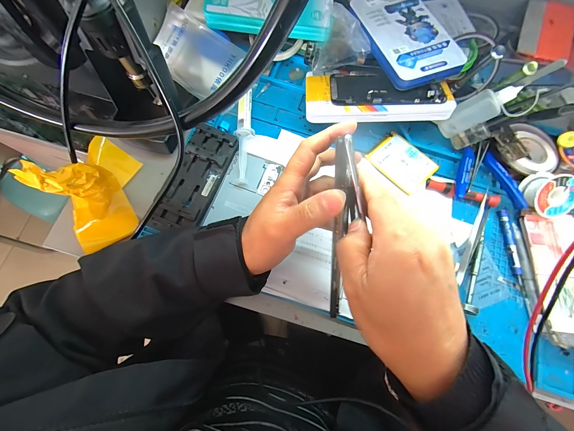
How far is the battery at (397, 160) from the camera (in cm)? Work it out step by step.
Edge pixels: (375, 147), (425, 187)
Physical size ≈ 8.7 cm
Size in the image = √((425 − 375)² + (187 − 147)²) = 64 px
Focal length ≈ 250 px
Depth = focal length × physical size / size in the image = 250 × 8.7 / 64 = 34.0 cm
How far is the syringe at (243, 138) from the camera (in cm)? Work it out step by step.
Edge pixels: (245, 93), (244, 185)
Physical size ≈ 12.6 cm
Size in the image = √((245 − 244)² + (185 − 93)²) = 92 px
Depth = focal length × physical size / size in the image = 250 × 12.6 / 92 = 34.2 cm
